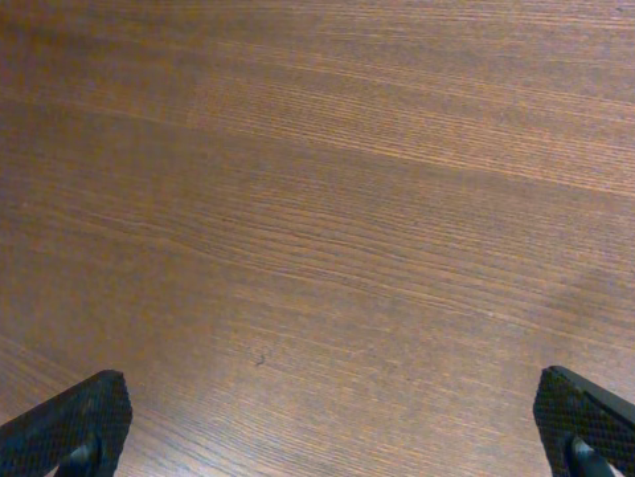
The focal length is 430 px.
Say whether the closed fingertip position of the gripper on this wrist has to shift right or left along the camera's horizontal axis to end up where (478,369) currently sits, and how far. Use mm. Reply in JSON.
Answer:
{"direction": "right", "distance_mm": 111}

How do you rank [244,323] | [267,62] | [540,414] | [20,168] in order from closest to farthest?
[540,414]
[244,323]
[267,62]
[20,168]

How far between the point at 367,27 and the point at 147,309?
11.67 inches

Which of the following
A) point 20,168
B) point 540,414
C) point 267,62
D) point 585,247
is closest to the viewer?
point 540,414

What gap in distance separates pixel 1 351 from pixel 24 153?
0.18 m

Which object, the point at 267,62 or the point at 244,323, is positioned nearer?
the point at 244,323

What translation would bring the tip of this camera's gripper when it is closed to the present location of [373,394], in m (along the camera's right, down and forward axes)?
(0.038, 0.080, 0.219)

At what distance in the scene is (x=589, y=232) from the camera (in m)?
0.29

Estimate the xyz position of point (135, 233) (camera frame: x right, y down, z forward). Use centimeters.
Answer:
(-15.7, -0.4, 37.7)

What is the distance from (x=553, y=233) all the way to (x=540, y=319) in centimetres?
6.2

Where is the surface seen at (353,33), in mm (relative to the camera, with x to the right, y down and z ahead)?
(30, -169, 352)

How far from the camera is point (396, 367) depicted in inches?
12.30

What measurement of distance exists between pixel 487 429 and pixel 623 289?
0.14 meters

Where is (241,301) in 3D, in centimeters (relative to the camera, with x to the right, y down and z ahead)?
(-6.1, 5.0, 34.7)

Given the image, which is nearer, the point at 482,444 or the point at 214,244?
the point at 482,444

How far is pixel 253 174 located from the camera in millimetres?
358

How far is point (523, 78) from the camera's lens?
1.034ft

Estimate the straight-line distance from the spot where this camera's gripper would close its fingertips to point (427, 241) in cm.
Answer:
23.9

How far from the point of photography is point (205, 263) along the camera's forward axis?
0.36 m

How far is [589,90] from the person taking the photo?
0.994ft

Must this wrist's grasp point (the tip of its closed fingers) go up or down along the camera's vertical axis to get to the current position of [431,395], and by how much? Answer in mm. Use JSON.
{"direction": "down", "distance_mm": 79}

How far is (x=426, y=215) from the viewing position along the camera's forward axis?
1.052 ft

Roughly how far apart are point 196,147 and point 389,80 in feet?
0.56

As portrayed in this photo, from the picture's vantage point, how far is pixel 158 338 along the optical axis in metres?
0.36

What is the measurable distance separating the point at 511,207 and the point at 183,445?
12.29 inches

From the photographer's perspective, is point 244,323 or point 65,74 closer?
point 244,323

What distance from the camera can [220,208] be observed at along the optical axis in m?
0.36
